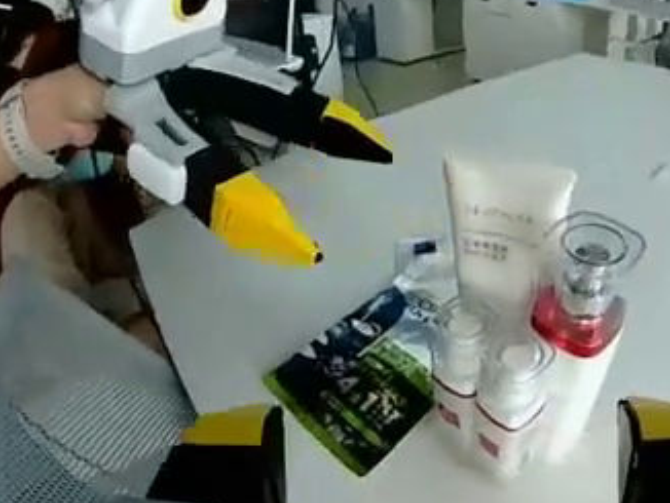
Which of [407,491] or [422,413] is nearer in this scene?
[407,491]

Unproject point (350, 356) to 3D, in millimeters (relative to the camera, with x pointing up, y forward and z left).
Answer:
(-81, 331, -10)

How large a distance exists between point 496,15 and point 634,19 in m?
0.976

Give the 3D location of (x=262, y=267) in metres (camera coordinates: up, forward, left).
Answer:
(-0.017, 0.445, 0.076)

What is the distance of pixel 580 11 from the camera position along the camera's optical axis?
209.8cm

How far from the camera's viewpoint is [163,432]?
0.291 meters

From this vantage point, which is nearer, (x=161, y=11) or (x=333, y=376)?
(x=161, y=11)

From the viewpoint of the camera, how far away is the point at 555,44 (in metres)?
2.228

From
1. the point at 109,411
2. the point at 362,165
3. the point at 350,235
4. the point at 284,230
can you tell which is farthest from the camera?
the point at 362,165

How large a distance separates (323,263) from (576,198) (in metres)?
0.294

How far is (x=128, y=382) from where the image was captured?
0.301 m

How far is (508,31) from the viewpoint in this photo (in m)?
2.489

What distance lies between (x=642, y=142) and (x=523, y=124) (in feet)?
0.638

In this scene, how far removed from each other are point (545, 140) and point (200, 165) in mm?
546

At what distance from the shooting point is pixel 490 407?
18.2 centimetres

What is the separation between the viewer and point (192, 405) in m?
0.335

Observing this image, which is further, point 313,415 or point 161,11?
point 313,415

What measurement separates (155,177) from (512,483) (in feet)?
0.828

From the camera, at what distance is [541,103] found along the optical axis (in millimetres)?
672

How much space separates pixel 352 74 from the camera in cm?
341.7

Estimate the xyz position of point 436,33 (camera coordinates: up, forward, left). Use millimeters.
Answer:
(1916, 3388, -815)

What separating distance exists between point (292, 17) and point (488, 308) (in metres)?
0.529

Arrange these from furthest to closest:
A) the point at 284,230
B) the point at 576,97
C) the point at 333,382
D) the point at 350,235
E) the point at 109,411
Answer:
the point at 576,97 > the point at 350,235 > the point at 333,382 > the point at 109,411 > the point at 284,230
